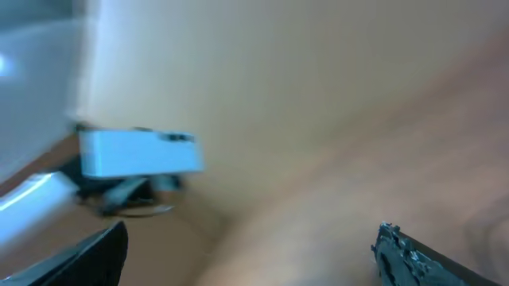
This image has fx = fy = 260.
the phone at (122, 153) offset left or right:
left 17.4cm
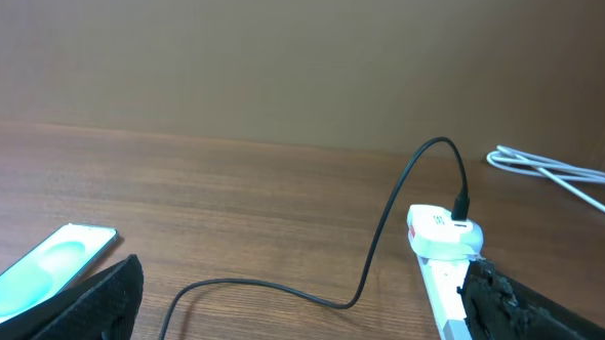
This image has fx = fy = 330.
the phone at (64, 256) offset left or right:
left 24.4cm
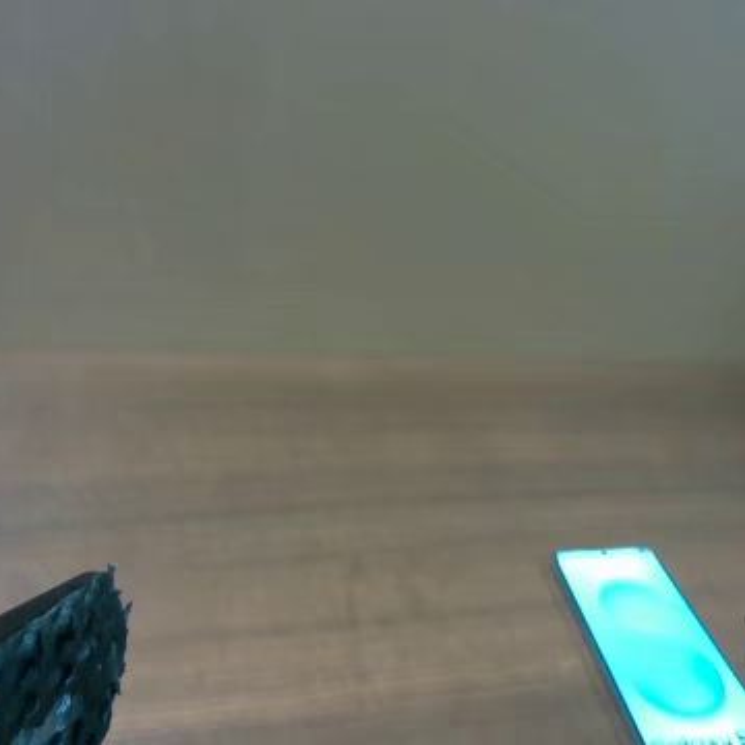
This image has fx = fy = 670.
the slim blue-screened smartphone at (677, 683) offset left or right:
right 11.6cm
